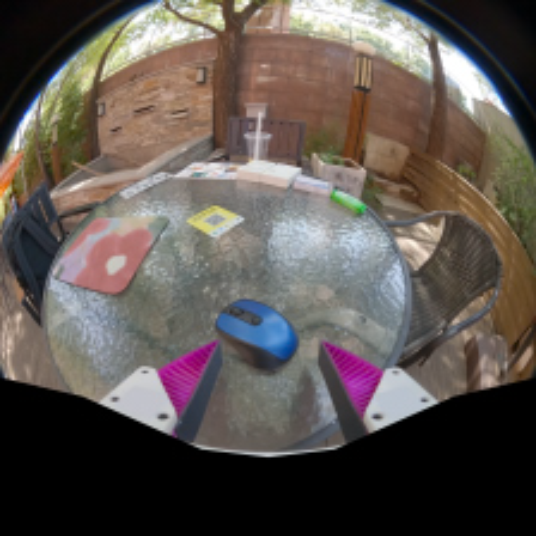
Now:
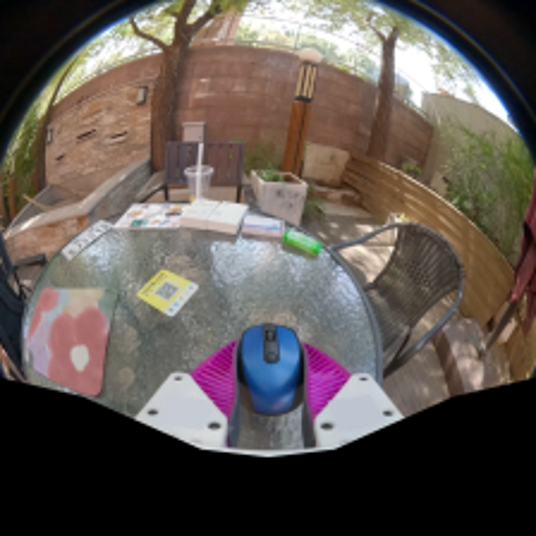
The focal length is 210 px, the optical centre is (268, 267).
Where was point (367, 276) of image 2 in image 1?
[414, 268]
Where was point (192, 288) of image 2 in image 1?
[238, 219]
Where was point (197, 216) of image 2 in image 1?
[252, 171]
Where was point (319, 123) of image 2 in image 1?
[380, 115]
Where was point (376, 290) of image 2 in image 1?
[420, 278]
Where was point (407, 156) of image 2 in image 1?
[464, 160]
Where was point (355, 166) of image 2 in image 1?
[414, 162]
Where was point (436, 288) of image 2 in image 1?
[476, 283]
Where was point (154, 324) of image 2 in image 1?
[196, 241]
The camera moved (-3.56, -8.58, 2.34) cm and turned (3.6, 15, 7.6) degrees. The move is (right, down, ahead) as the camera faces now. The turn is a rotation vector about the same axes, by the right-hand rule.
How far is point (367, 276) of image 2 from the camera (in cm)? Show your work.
Same point in image 1: (414, 268)
Lens distortion: too large to triangulate
Depth ~ 174.3 cm
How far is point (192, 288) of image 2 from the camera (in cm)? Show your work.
Same point in image 1: (238, 219)
Lens distortion: small
Corrected for the turn = (238, 219) rotated by (-3.6, -15, -7.6) degrees = (173, 238)
Parallax in y = 238 - 288 = -50 px
Pixels from centre = 238 - 267 = -29 px
Depth = (focal length * move down - pixels from centre * move ahead) / parallax = (210 * (-8.58) - (-29) * 2.34) / (-50) = (-1801.8 - (-67.86)) / (-50) = -1733.94 / (-50) = 34.7 cm
